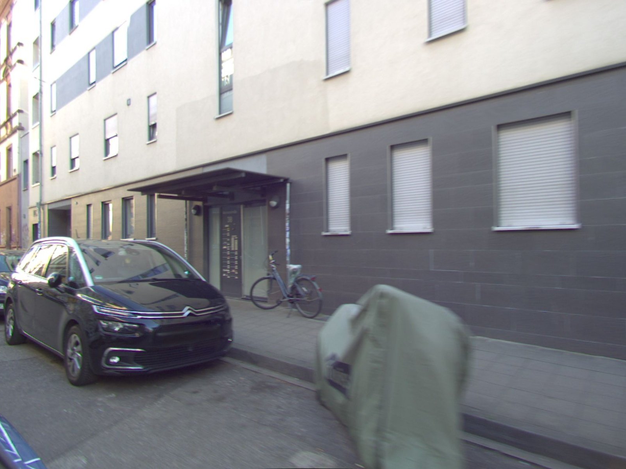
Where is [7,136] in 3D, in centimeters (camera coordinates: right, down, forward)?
(-1826, -568, 2317)

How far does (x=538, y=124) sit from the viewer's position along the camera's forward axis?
5.13 m

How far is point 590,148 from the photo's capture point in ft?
14.9

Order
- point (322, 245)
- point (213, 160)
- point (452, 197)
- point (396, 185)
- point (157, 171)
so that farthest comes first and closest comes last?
point (157, 171)
point (213, 160)
point (322, 245)
point (396, 185)
point (452, 197)

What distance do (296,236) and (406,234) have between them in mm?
2370

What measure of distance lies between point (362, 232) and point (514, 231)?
236 centimetres

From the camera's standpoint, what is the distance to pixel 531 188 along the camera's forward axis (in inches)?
202

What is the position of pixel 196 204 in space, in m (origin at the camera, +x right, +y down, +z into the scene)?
(-2.95, -0.74, 9.93)

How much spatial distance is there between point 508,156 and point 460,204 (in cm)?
87

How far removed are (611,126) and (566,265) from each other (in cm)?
162

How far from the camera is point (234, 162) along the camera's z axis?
896 centimetres

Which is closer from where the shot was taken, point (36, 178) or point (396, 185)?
point (396, 185)

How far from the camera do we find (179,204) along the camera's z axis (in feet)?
34.3

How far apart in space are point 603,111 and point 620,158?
0.57m

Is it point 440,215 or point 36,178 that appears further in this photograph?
point 36,178

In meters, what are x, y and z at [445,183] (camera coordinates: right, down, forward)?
(1.94, -0.72, 5.75)

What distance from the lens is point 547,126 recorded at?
16.3 feet

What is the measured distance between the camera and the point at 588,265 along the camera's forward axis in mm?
4624

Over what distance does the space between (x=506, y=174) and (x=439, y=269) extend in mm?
1575

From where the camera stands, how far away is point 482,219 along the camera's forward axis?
17.7 feet

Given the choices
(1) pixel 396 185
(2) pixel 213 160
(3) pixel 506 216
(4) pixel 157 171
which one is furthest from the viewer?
(4) pixel 157 171

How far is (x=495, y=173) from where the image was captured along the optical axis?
530cm

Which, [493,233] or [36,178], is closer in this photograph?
[493,233]
